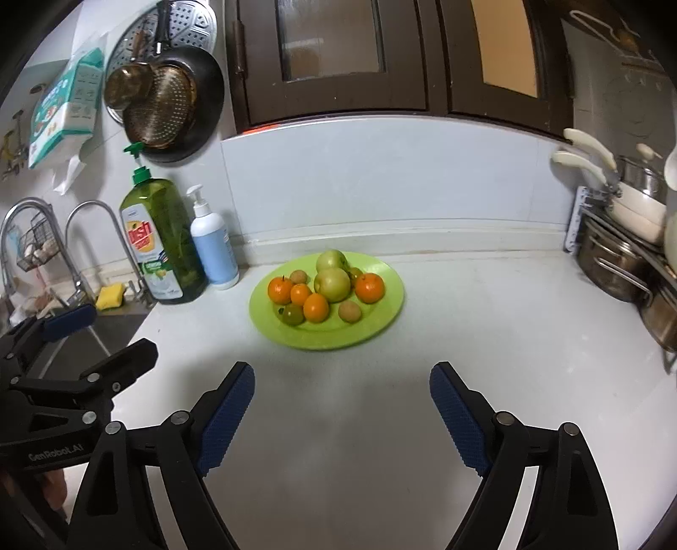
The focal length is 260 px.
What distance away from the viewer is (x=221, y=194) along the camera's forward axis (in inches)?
16.49

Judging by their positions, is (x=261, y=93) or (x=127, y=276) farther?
(x=127, y=276)

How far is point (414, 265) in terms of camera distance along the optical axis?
1.451 ft

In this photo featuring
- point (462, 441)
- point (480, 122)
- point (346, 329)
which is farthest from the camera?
point (480, 122)

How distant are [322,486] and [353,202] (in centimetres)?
41.2

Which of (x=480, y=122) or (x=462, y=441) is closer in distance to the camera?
(x=462, y=441)

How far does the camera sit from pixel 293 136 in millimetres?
364

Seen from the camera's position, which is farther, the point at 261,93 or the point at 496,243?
the point at 496,243

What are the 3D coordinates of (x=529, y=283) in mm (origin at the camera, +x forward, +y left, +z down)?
(371, -329, -13)

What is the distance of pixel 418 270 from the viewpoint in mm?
427

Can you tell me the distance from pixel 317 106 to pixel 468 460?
0.513 metres

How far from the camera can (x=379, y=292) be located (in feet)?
1.130

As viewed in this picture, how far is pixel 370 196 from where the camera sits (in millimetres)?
428

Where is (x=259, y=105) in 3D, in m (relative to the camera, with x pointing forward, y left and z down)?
(0.379, 0.155, -0.346)

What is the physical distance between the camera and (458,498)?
0.490 feet

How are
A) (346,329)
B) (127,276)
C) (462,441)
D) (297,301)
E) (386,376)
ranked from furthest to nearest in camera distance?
(127,276), (297,301), (346,329), (386,376), (462,441)

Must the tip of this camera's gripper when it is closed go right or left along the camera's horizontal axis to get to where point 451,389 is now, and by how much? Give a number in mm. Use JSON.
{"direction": "right", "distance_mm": 41}

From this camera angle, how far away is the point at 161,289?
0.382m

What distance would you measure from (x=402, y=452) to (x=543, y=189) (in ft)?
1.783

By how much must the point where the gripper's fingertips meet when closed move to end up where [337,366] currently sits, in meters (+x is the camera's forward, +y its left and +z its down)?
(0.157, 0.007, 0.049)

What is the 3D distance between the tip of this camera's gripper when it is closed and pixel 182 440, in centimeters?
8.7

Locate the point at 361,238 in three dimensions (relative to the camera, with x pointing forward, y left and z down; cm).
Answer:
(46.0, -3.4, -9.2)

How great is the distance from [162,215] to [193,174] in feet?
0.396

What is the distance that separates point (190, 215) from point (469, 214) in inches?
20.53

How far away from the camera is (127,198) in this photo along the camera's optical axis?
11.51 inches

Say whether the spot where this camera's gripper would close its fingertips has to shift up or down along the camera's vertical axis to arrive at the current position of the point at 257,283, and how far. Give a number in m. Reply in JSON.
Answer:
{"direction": "up", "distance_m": 0.049}

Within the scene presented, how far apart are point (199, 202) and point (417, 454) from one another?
0.441 m
